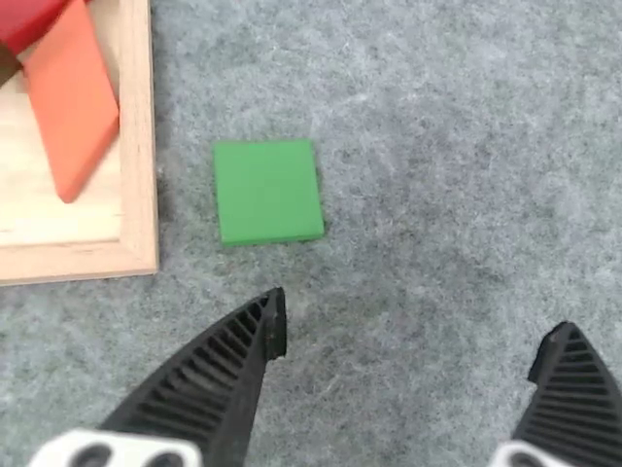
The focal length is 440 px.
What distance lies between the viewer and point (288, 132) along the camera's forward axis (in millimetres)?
170

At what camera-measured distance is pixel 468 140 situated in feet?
0.609

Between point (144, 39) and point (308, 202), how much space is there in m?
0.082

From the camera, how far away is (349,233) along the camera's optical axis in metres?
0.165

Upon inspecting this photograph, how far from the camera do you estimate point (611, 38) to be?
0.704 feet

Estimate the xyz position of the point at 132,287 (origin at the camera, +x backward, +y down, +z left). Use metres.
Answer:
(-0.146, 0.019, 0.057)

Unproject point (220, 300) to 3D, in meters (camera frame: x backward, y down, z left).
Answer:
(-0.150, 0.024, 0.029)

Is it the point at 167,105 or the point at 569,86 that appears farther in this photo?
the point at 569,86

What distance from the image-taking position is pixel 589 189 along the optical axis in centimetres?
19.3

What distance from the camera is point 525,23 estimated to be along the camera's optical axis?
20.6 cm

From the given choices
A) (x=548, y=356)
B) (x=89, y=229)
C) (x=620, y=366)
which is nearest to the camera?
(x=548, y=356)

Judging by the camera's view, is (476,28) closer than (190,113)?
No

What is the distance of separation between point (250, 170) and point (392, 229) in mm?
58

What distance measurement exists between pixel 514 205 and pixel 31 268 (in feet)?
0.583

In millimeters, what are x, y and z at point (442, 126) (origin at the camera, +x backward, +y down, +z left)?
(-184, -42, -57)

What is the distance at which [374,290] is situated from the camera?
0.161m

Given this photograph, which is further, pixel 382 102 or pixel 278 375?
pixel 382 102

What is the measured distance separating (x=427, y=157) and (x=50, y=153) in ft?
0.453

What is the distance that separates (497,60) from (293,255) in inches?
5.08

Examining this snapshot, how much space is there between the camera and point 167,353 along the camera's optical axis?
0.470ft

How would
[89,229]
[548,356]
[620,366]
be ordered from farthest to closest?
[620,366] → [89,229] → [548,356]

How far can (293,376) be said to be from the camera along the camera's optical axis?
149mm

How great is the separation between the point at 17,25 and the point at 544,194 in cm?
20.9
